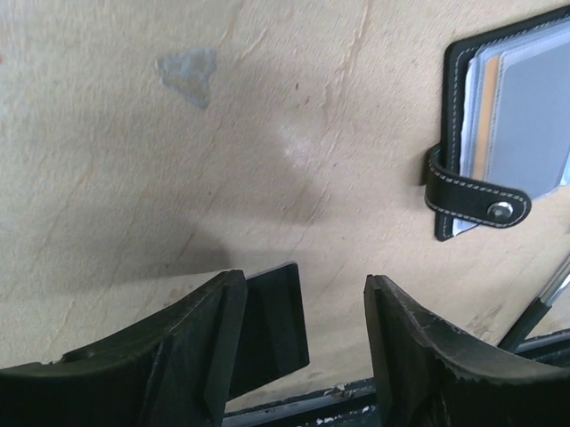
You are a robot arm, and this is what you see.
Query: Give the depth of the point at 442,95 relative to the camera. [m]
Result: 0.149
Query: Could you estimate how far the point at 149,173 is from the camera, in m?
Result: 0.126
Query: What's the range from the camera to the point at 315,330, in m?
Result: 0.207
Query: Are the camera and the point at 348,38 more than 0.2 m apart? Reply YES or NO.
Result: NO.
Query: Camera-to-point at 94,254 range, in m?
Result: 0.135
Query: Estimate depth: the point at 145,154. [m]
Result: 0.122
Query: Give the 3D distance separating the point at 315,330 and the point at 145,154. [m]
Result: 0.132
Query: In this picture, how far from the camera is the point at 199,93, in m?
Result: 0.118
